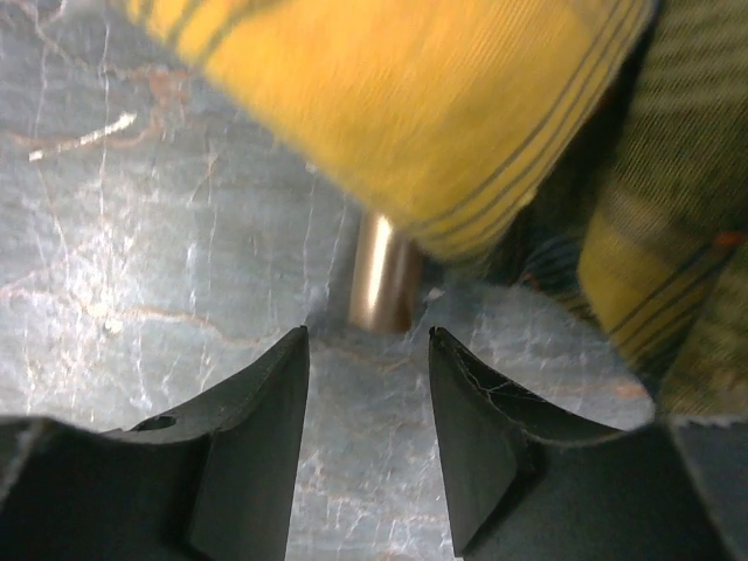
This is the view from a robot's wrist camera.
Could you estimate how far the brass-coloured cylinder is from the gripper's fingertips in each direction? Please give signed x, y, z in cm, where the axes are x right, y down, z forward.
(0.5, -1.7, -1.9)
